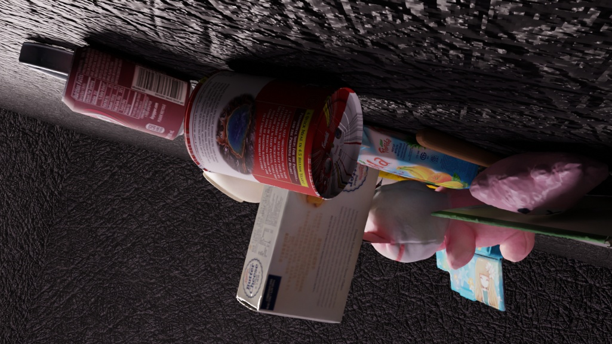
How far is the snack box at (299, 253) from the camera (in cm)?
58.2
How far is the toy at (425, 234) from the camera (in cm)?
66.0
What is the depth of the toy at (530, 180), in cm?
44.3
